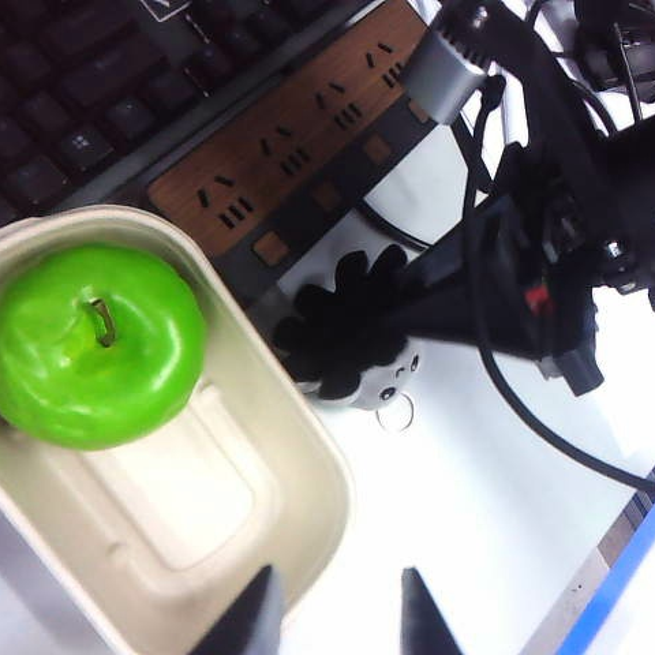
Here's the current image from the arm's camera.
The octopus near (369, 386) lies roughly 7.9 inches from the fingertips.
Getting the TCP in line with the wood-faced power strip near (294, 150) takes 1.8 inches left and 0.3 inches up.
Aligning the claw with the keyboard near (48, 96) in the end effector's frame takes 5.3 inches left and 1.6 inches up.
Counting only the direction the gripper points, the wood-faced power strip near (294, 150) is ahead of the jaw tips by 9.9 inches.
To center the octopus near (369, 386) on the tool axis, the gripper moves 0.3 inches left and 3.5 inches down.
